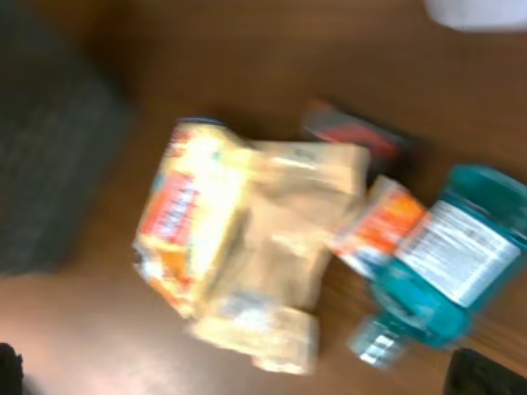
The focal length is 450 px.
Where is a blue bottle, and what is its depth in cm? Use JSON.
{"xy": [489, 224], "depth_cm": 32.0}
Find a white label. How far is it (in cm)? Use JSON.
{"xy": [456, 251], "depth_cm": 32.7}
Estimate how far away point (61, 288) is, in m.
0.692
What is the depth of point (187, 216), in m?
0.516
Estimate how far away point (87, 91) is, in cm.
66.6
